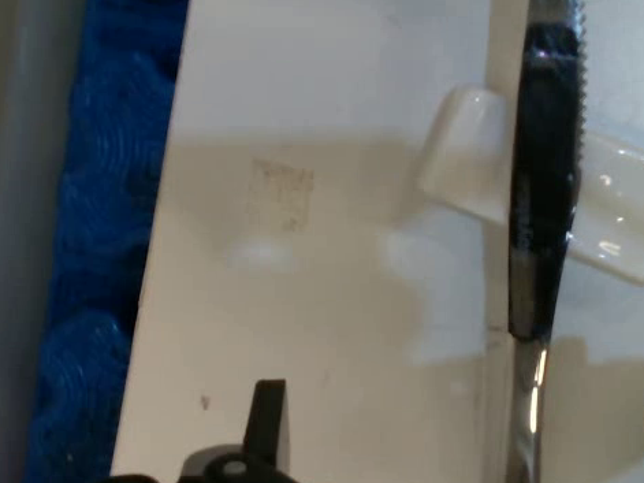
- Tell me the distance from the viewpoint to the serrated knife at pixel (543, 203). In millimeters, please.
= 212
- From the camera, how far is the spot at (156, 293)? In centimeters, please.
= 25.5
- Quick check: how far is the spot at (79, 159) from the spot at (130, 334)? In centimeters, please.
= 10.4
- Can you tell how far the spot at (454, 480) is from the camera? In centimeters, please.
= 25.1
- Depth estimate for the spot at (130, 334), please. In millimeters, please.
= 477
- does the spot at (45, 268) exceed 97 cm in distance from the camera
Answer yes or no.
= no
